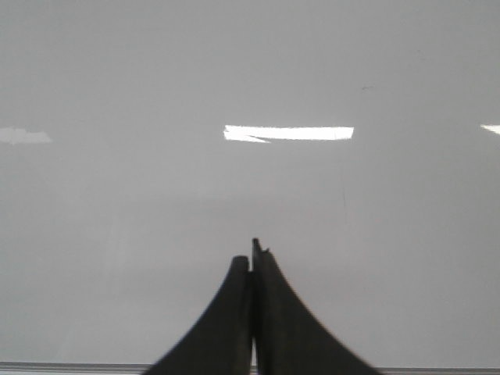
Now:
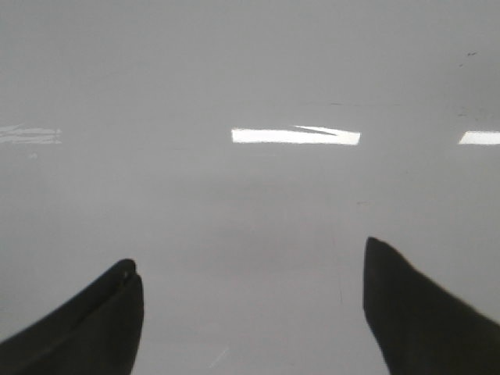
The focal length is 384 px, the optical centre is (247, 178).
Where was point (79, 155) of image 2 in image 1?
[38, 40]
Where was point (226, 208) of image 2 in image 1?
[210, 97]
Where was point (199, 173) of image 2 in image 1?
[178, 58]
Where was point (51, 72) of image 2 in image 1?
out of view
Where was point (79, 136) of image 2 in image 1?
[38, 18]
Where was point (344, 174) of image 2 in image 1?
[346, 53]
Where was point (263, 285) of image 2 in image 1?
[254, 185]
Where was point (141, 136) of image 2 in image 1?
[109, 15]
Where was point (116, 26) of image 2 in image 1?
out of view
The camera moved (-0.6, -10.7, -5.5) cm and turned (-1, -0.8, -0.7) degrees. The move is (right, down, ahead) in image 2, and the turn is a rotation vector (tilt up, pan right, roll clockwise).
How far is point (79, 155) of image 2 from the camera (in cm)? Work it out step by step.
In image 1: (38, 40)
Lens distortion: small
With the camera's turn undone = (38, 40) rotated by (1, 0.8, 0.7) degrees = (45, 31)
Disparity in y = 31 - 155 = -124 px
Pixels from centre = 31 - 178 = -147 px
Depth = (focal length · move down - pixels from centre · move ahead) / disparity = (384 · (-10.7) - (-147) · (-5.5)) / (-124) = (-4108.8 - 808.5) / (-124) = -4917.3 / (-124) = 39.7 cm
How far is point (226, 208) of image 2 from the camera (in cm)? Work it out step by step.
In image 1: (210, 97)
Lens distortion: small
With the camera's turn undone = (210, 97) rotated by (1, 0.8, 0.7) degrees = (216, 90)
Disparity in y = 90 - 208 = -118 px
Pixels from centre = 90 - 178 = -88 px
Depth = (focal length · move down - pixels from centre · move ahead) / disparity = (384 · (-10.7) - (-88) · (-5.5)) / (-118) = (-4108.8 - 484) / (-118) = -4592.8 / (-118) = 38.9 cm
